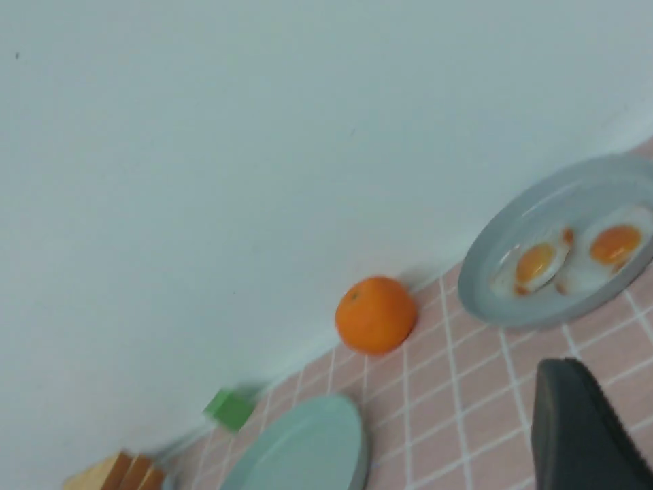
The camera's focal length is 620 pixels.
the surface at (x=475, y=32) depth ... 506 mm.
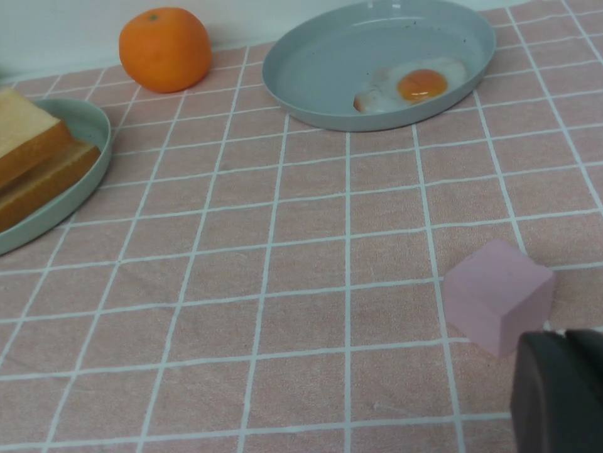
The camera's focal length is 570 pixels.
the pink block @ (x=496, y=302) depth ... 240 mm.
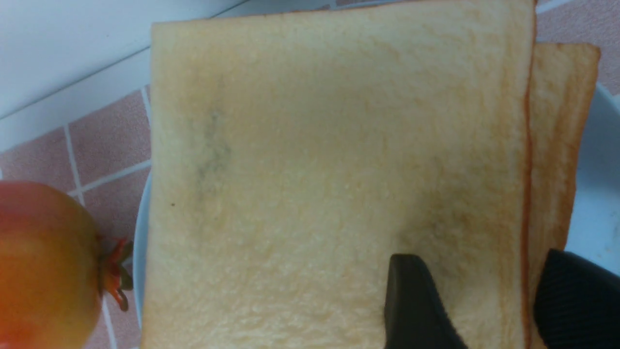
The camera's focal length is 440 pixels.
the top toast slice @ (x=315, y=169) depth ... 126 mm.
